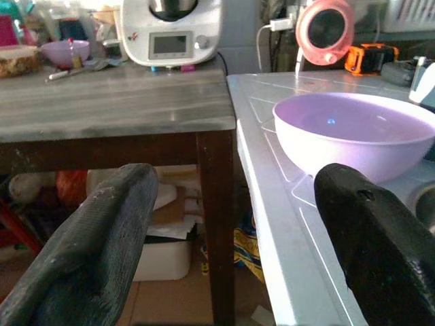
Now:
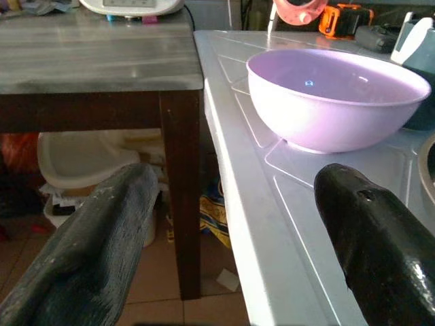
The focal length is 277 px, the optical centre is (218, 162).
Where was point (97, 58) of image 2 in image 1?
[144, 105]
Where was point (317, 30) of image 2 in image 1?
[343, 68]
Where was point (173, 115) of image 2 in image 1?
[209, 153]
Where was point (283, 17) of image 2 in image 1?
[309, 59]
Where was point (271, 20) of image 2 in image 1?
[298, 61]
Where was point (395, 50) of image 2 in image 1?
[413, 90]
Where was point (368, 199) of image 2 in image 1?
on the gripper
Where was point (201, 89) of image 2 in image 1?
[234, 129]
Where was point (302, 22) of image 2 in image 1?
[328, 62]
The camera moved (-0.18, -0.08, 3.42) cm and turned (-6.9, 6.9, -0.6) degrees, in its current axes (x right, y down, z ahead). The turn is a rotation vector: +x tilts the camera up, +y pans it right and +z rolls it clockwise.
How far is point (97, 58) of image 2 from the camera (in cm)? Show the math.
In image 1: (144, 105)
Lens distortion: small
Without the rotation = (144, 105) rotated by (6.9, -6.9, 0.6) degrees = (104, 65)
Disparity in x = 104 − 97 = 7 px, too small to triangulate
Depth ≈ 43.2 cm
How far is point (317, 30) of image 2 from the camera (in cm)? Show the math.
In image 1: (343, 68)
Lens distortion: small
Without the rotation = (343, 68) rotated by (6.9, -6.9, 0.6) degrees = (311, 36)
Disparity in x = 311 − 317 = -6 px, too small to triangulate
Depth ≈ 66.4 cm
